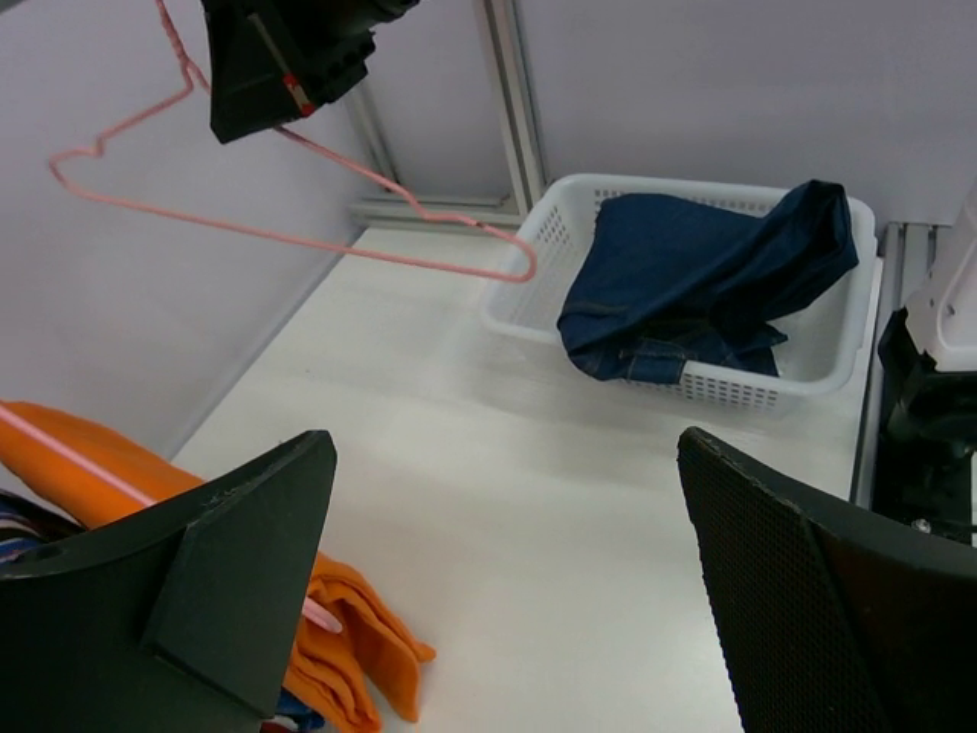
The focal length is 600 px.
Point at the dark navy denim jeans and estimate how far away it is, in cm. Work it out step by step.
Location: (683, 281)
Edge pixels: (569, 294), (843, 274)
Apparent size = √((843 − 569)² + (294 − 274)²) = 275 px
Physical size ≈ 25.1 cm
Distance from the camera = focal length × physical size ÷ apparent size = 600 × 25.1 ÷ 275 = 54.8 cm
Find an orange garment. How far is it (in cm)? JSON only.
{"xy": [324, 649], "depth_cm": 34.1}
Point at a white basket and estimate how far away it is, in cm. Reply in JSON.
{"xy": [815, 359], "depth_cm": 54.6}
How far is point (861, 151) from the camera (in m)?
0.651
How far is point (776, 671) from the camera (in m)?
0.094
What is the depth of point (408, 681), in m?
0.451
